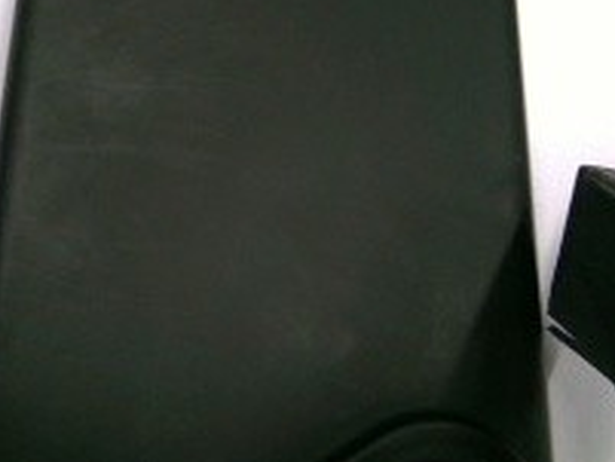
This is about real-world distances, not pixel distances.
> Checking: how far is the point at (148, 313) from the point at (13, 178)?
0.026 metres
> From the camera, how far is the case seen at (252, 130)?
0.094 metres
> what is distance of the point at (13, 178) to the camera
0.085 metres
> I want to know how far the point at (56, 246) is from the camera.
0.085 metres
